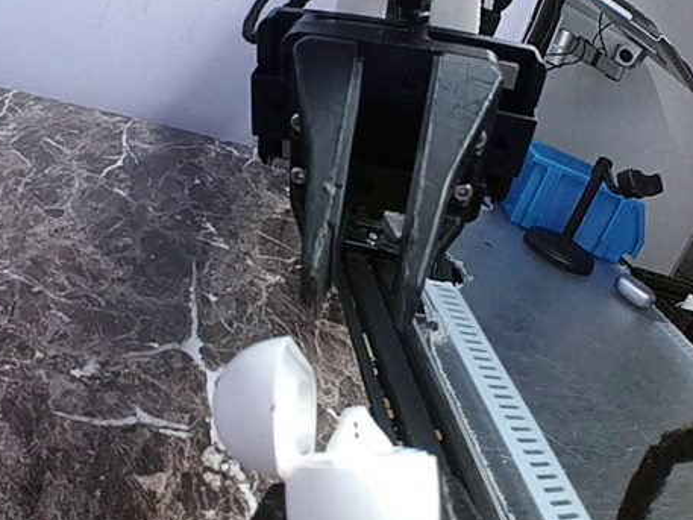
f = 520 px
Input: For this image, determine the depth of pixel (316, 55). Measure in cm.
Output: 14.6
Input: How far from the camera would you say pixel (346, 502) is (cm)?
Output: 6.7
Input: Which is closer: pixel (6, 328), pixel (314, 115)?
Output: pixel (314, 115)
